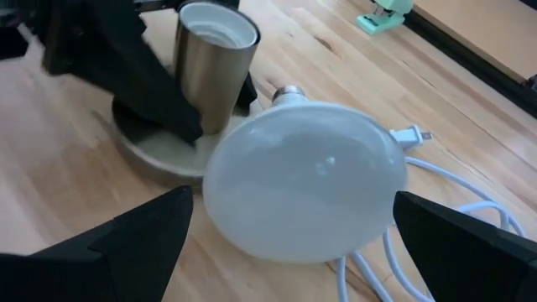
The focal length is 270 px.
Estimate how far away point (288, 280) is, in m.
0.158
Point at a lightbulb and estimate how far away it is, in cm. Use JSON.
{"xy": [304, 179], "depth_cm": 11.3}
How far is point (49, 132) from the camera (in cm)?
16.1
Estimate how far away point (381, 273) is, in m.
0.179
